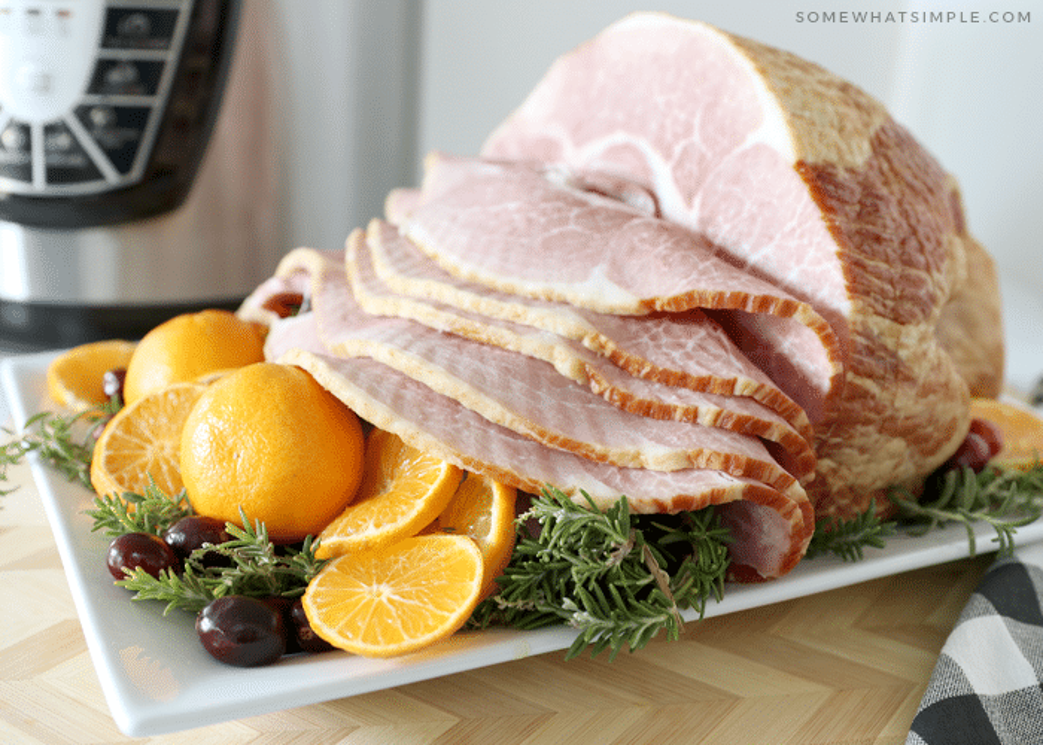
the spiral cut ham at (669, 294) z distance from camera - 51.9 cm
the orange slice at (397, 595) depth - 45.6 cm
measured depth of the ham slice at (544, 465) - 49.0 cm
